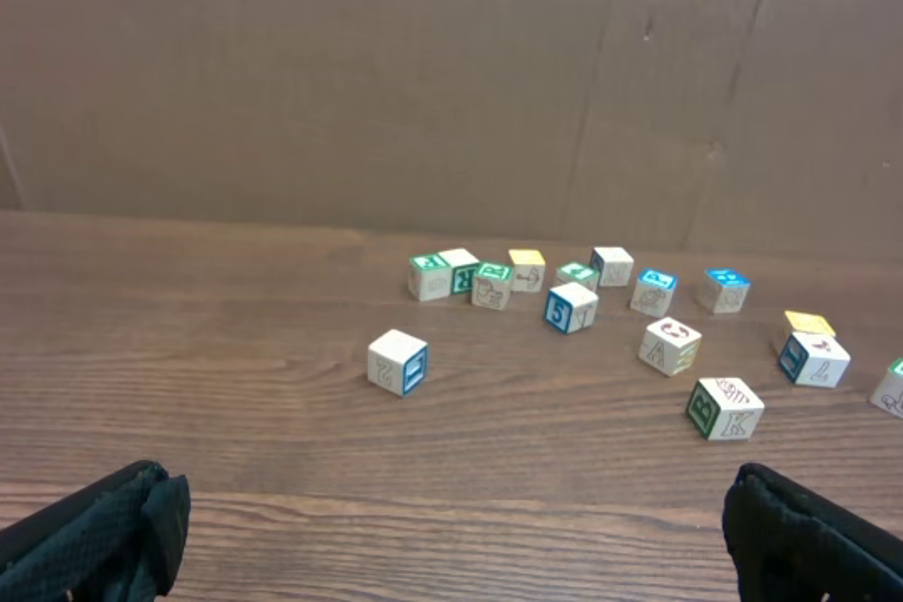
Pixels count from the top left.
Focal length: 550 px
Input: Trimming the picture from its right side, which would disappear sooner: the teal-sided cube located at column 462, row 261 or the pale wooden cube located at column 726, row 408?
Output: The pale wooden cube
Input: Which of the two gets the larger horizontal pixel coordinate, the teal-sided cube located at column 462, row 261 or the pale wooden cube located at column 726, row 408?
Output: The pale wooden cube
